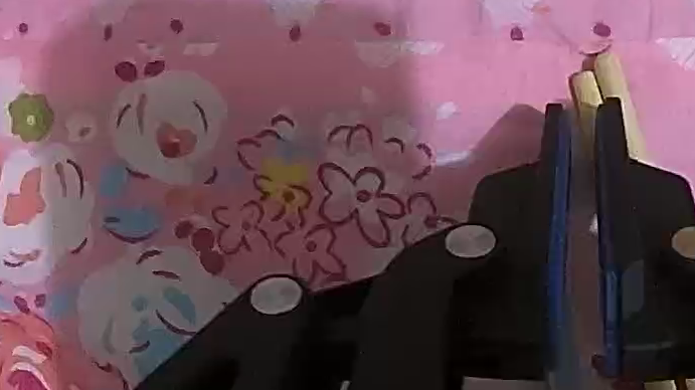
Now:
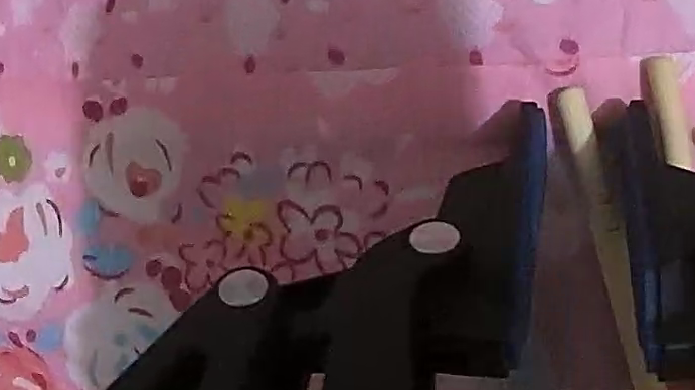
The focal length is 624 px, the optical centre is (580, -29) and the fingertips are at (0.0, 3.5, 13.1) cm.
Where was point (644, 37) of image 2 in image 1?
[668, 23]
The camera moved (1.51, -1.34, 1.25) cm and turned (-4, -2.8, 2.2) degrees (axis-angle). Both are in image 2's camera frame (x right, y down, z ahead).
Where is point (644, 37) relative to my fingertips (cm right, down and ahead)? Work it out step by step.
Same point in image 1: (668, 23)
Lens distortion: small
Without the rotation = (668, 23) rotated by (4, 2.8, -2.2) degrees = (700, -24)
Disparity in y = -24 − 37 = -61 px
Pixels from centre = -24 − (-29) = 5 px
Depth = (focal length × move down − pixels from centre × move ahead) ÷ disparity = (624 × (-1.34) − 5 × 1.25) ÷ (-61) = (-836.16 − 6.25) ÷ (-61) = -842.41 ÷ (-61) = 13.8 cm
Right of the camera = (x − centre x) × depth ÷ focal length = (644 − 580) × 13.8 ÷ 624 = 1.4 cm
Down from the camera = (y − centre y) × depth ÷ focal length = (37 − (-29)) × 13.8 ÷ 624 = 1.5 cm
From the fingertips = (right, down, depth) − fingertips = (1.4, 1.5, 13.8) − (0.0, 3.5, 13.1) = (1.4, -2.0, 0.7) cm
Is that point where the fingertips would close? maybe
